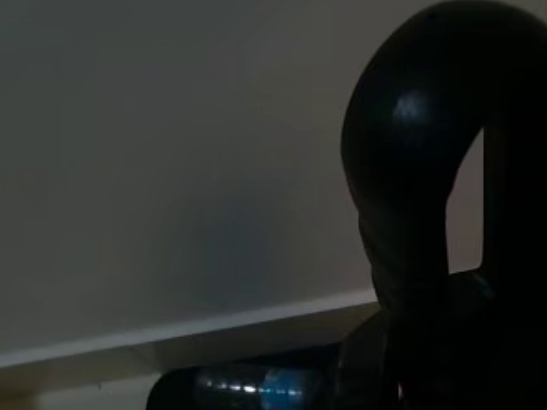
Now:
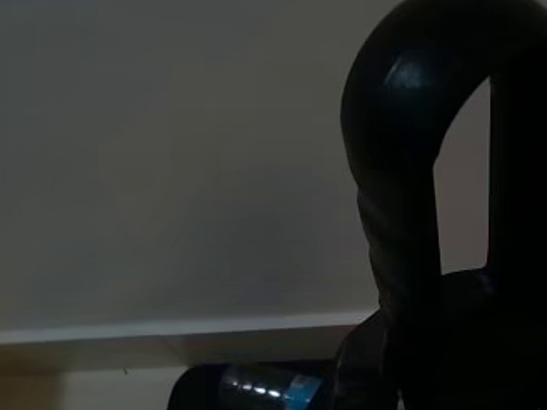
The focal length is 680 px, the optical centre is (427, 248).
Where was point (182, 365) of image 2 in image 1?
[155, 373]
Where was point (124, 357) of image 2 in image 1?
[95, 372]
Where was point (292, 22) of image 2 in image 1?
[215, 20]
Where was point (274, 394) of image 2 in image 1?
[249, 389]
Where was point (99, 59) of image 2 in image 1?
[23, 77]
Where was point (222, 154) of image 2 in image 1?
[164, 159]
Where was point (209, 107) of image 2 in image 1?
[143, 114]
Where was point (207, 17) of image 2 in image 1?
[128, 24]
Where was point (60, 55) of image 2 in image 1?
out of view
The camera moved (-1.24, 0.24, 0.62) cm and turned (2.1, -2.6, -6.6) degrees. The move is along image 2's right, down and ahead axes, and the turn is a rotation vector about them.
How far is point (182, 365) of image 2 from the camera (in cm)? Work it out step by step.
In image 1: (155, 373)
Lens distortion: small
With the camera's turn undone = (155, 373) rotated by (-2.1, 2.6, 6.6) degrees = (175, 366)
Disparity in x = 175 - 182 = -7 px, too small to triangulate
Depth ~ 82.8 cm
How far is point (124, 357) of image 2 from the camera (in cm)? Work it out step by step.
In image 1: (95, 372)
Lens distortion: small
With the camera's turn undone = (95, 372) rotated by (-2.1, 2.6, 6.6) degrees = (117, 358)
Disparity in x = 117 - 124 = -7 px, too small to triangulate
Depth ~ 81.6 cm
